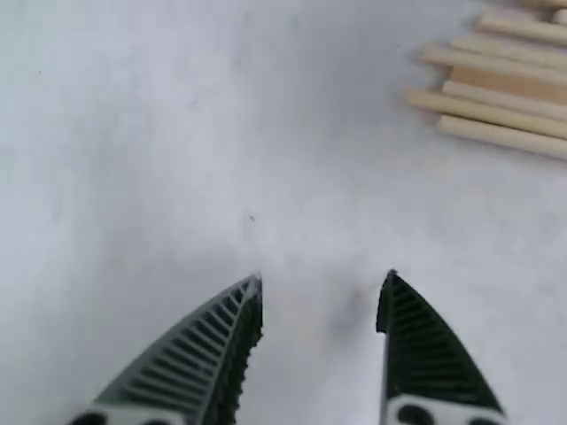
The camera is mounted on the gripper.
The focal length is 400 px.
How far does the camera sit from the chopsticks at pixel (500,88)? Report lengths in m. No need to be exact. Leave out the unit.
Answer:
0.13
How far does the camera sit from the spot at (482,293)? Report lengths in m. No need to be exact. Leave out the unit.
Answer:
0.13
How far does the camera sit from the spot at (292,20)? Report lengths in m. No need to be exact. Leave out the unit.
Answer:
0.16
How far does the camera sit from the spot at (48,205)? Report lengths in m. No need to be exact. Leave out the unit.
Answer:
0.17
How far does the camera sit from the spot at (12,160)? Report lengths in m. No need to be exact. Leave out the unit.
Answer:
0.18
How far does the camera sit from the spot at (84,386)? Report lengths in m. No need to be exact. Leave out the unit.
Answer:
0.15
